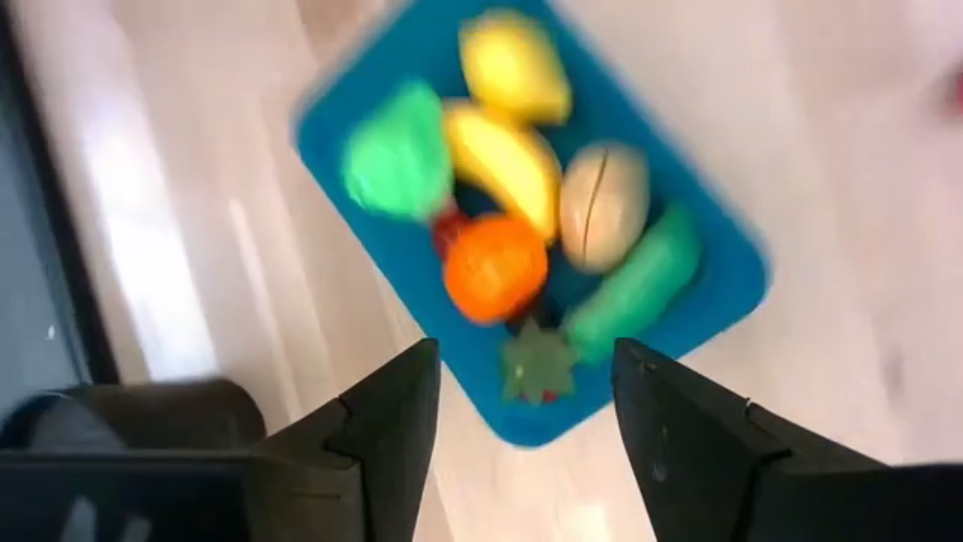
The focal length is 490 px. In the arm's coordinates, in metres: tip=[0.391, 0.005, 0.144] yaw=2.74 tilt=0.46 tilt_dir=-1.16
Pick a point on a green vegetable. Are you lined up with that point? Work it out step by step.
Green vegetable: pixel (629, 300)
Where the gripper would land: (594, 313)
Error right in the image ≈ 0.014 m
Error up in the image ≈ 0.006 m
Image right, in the arm's axes = (cos(yaw), sin(yaw)) = (cos(2.74), sin(2.74)) = (-0.920, 0.391)
Image up, in the arm's axes = (-sin(yaw), cos(yaw)) = (-0.391, -0.920)
Move = error right × image right + error up × image up = 0.014 × (-0.920, 0.391) + 0.006 × (-0.391, -0.920) = (-0.015, 0.000) m
Goal = tip + move = (0.391, 0.005) + (-0.015, 0.000) = (0.376, 0.005) m
Distance to move = √((-0.015)² + 0.000²) = 0.015 m
Lined up (within 0.02 m)? 0.015 < 0.02, so yes
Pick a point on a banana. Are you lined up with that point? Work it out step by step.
Banana: pixel (503, 157)
Where the gripper would land: (594, 313)
Error right in the image ≈ -0.041 m
Error up in the image ≈ 0.069 m
Image right, in the arm's axes = (cos(yaw), sin(yaw)) = (cos(2.74), sin(2.74)) = (-0.920, 0.391)
Image up, in the arm's axes = (-sin(yaw), cos(yaw)) = (-0.391, -0.920)
Move = error right × image right + error up × image up = -0.041 × (-0.920, 0.391) + 0.069 × (-0.391, -0.920) = (0.011, -0.080) m
Goal = tip + move = (0.391, 0.005) + (0.011, -0.080) = (0.402, -0.075) m
Distance to move = √(0.011² + (-0.080)²) = 0.081 m
Lined up (within 0.02 m)? 0.081 ≥ 0.02, so no
